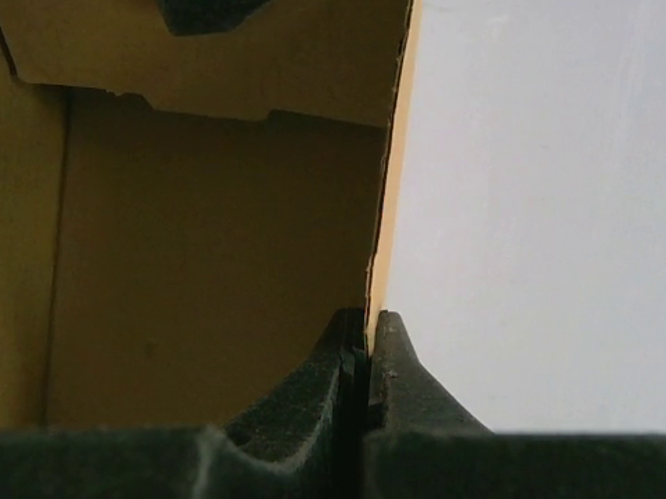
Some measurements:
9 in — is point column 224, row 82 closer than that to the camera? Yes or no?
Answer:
yes
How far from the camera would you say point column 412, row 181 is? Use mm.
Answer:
572 mm
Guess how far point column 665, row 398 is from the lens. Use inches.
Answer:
22.6 in
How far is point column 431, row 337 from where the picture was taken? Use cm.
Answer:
62.2 cm
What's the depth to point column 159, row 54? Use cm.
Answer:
15.0 cm
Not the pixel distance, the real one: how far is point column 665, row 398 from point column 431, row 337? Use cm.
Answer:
24.2 cm
